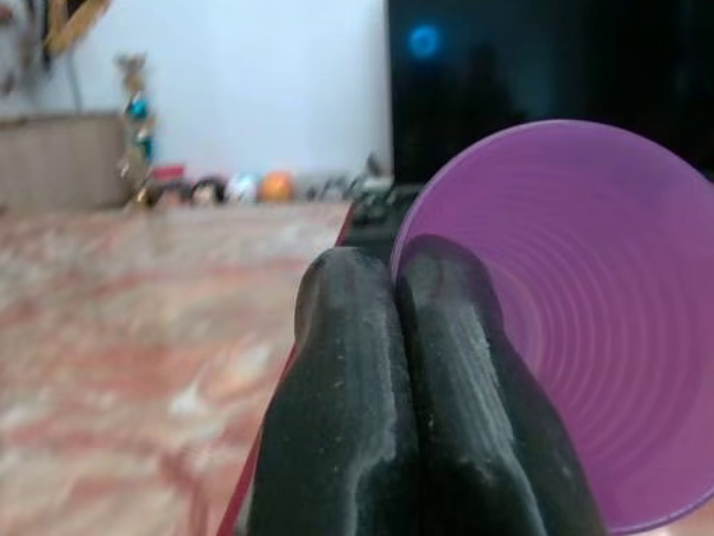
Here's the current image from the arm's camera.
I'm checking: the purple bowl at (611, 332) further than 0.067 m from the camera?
Yep.
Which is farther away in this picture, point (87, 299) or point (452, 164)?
Farther: point (87, 299)
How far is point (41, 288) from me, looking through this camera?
I'd estimate 0.700 m.
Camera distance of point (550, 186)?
The depth is 0.129 m.
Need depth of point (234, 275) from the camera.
Around 0.702 m.
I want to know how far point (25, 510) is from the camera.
Point (25, 510) sits about 0.327 m away.
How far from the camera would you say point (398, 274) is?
Around 0.094 m.
